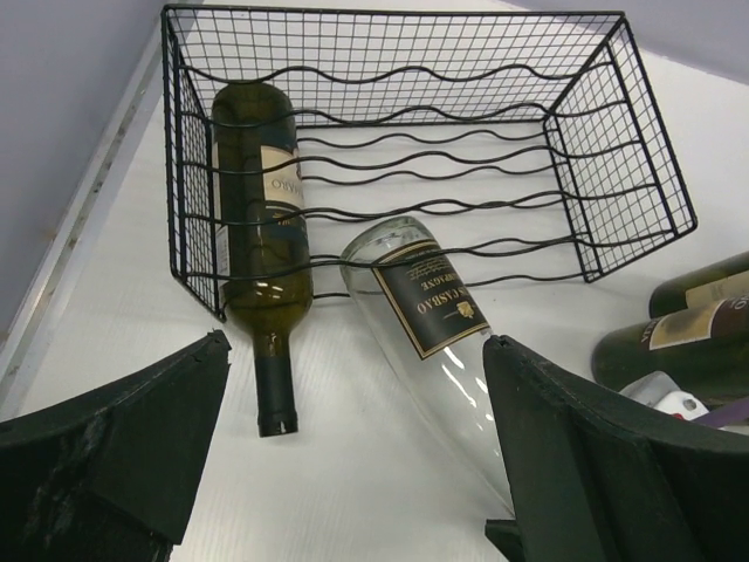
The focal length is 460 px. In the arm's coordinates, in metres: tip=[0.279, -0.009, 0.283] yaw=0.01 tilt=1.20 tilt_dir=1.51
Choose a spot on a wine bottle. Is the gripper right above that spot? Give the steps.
Wine bottle: pixel (723, 280)
Where the gripper would land: (316, 402)
Offset right in the image: about 0.345 m
Offset up in the image: about 0.100 m
Image right, in the arm's axes = (cos(yaw), sin(yaw)) = (cos(0.01), sin(0.01)) = (1.000, 0.010)
Image up, in the arm's axes = (-sin(yaw), cos(yaw)) = (-0.010, 1.000)
Move = offset right * image right + offset up * image up = 0.345 * (1.000, 0.010) + 0.100 * (-0.010, 1.000) = (0.344, 0.103) m
Goal = tip + move = (0.279, -0.009) + (0.344, 0.103) = (0.623, 0.094) m
Length of the move = sqrt(0.344^2 + 0.103^2) = 0.359 m
Lined up (within 0.02 m)? 0.359 >= 0.02, so no
